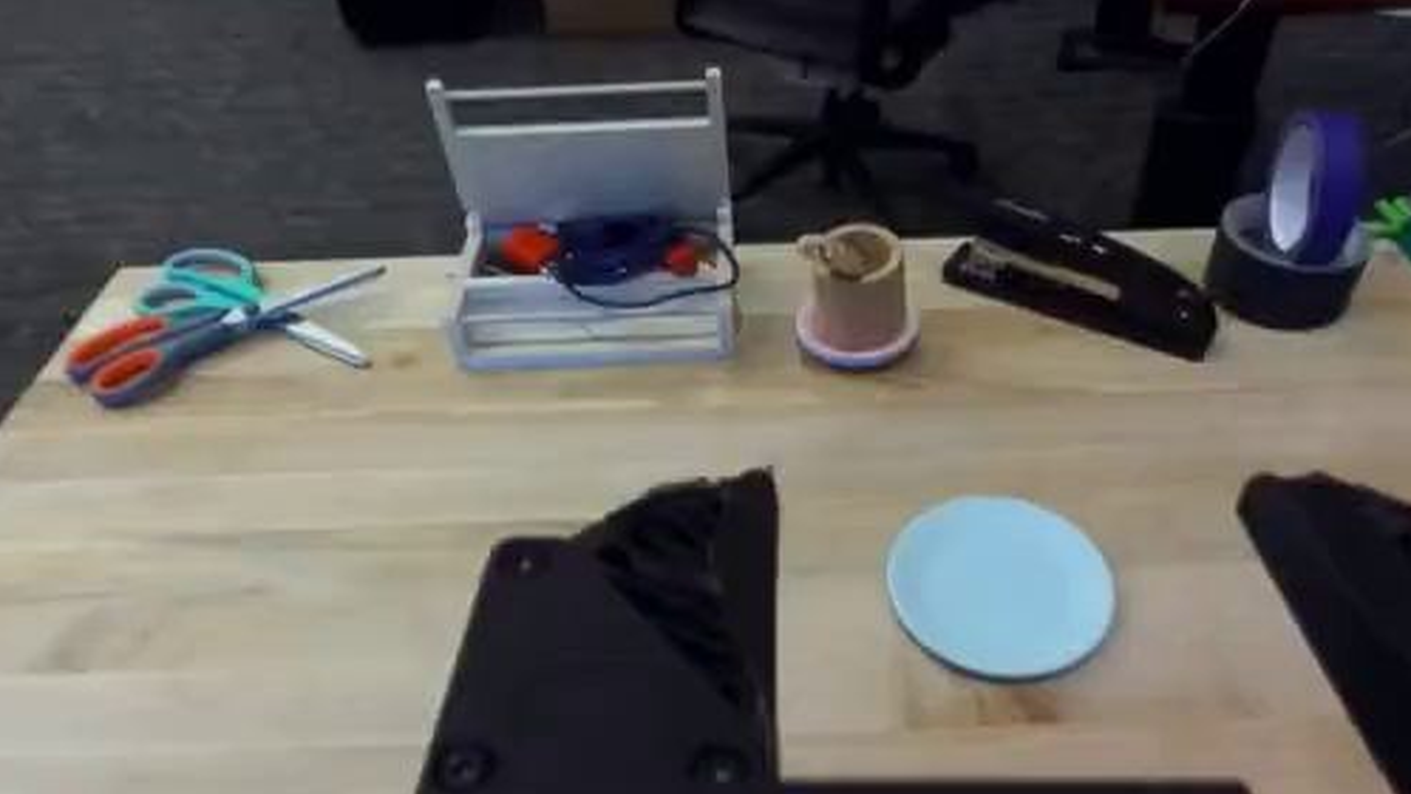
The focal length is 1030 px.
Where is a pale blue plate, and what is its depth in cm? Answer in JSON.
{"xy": [995, 568], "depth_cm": 54.3}
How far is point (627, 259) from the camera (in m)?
0.679
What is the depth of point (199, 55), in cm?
320.9
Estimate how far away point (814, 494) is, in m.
0.591
